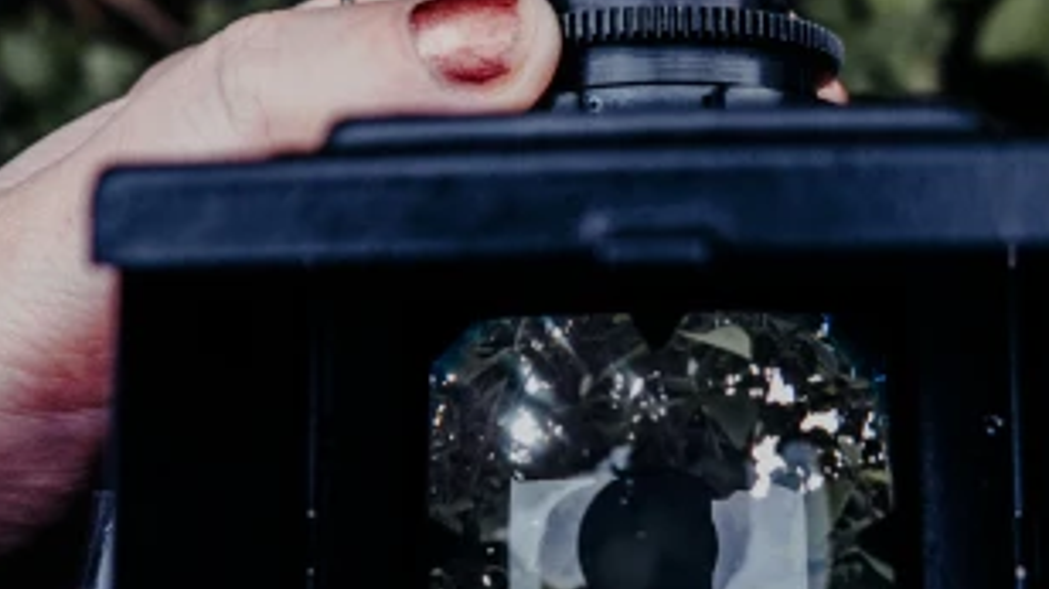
Prompt: What's the depth of the medium format camera @ column 679, row 573 in this frame? [mm]
Response: 286 mm

Prompt: Please tell me the depth of the camera knob as seen from the camera. [mm]
Response: 303 mm

